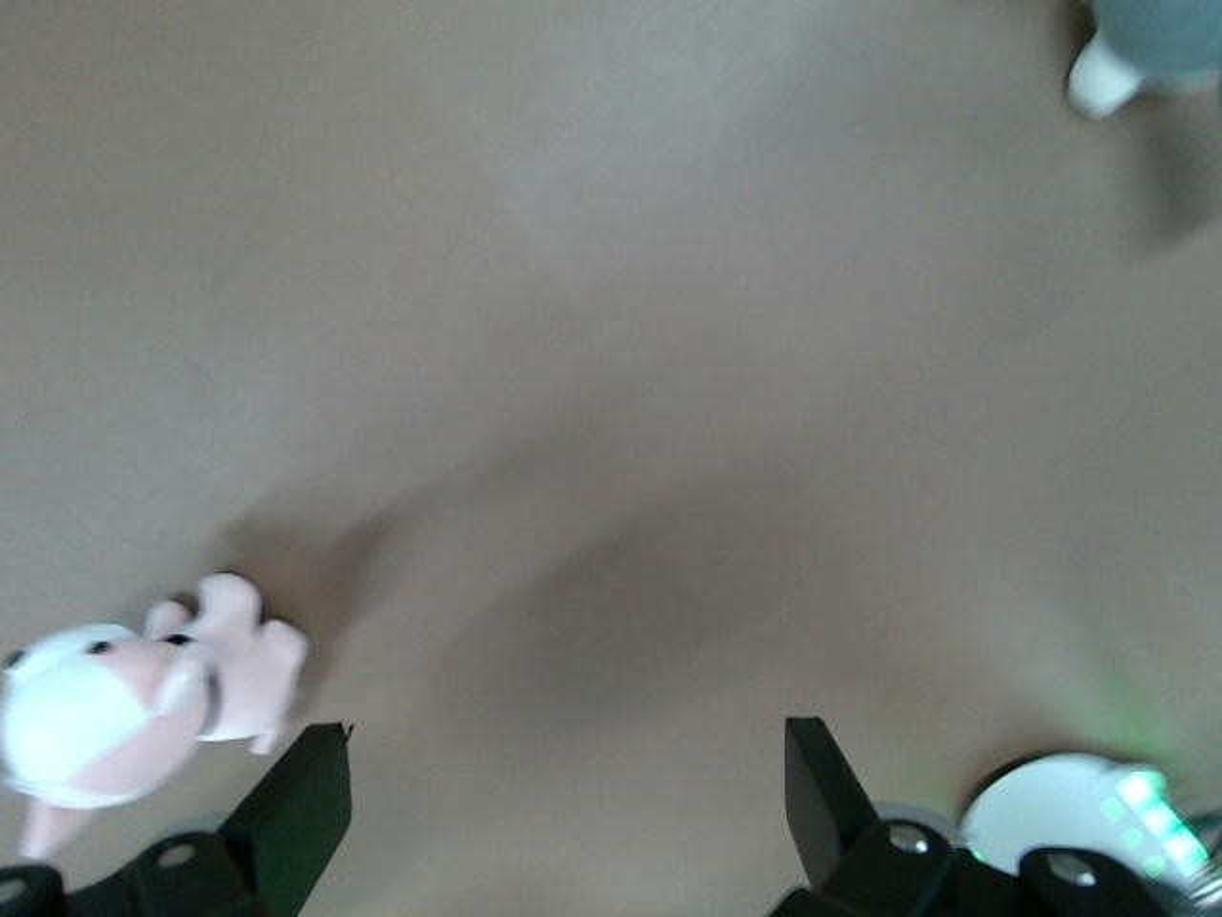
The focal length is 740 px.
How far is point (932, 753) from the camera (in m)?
0.626
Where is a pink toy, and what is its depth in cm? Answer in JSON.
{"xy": [107, 707], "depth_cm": 42.5}
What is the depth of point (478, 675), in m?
0.599
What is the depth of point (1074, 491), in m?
0.548
